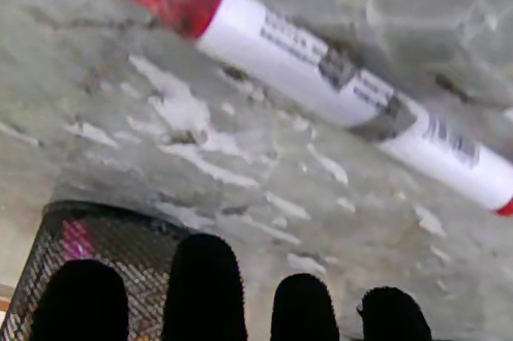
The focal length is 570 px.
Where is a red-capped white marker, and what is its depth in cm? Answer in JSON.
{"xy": [203, 6], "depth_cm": 10.6}
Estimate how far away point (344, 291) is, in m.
0.31
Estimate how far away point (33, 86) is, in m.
0.16
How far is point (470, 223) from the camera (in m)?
0.20
